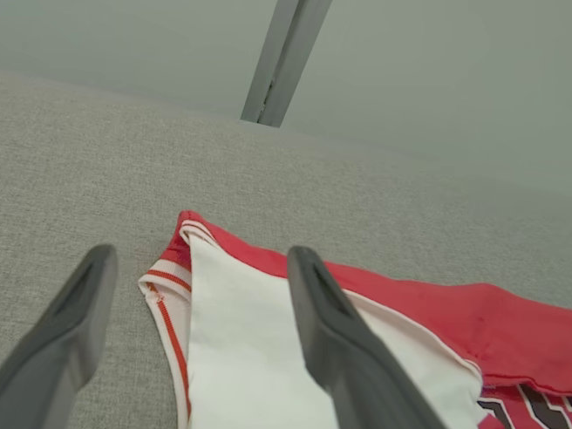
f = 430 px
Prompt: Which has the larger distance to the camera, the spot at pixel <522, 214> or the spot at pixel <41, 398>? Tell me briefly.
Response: I'd go with the spot at pixel <522, 214>.

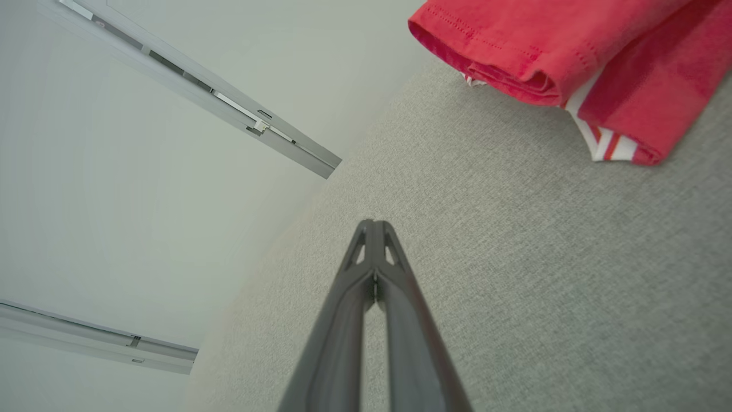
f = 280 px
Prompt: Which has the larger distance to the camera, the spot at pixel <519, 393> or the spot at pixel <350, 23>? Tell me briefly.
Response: I'd go with the spot at pixel <350, 23>.

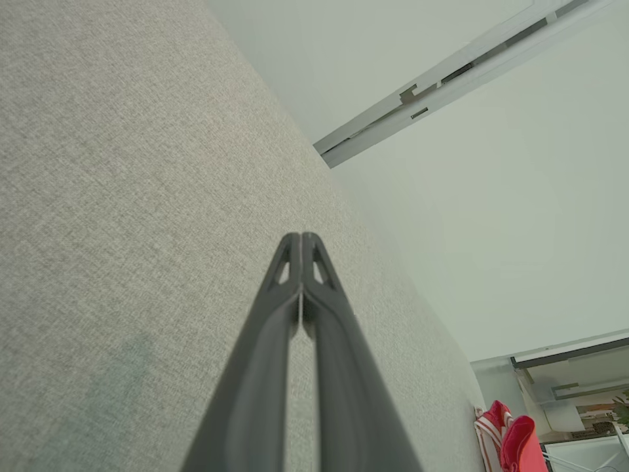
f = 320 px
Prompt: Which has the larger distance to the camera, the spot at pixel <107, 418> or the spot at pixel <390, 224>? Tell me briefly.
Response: I'd go with the spot at pixel <390, 224>.

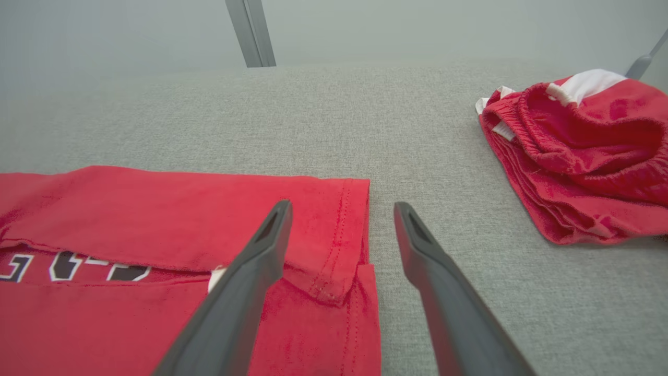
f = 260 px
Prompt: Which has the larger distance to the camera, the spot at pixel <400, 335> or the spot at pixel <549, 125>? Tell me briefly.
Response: I'd go with the spot at pixel <549, 125>.

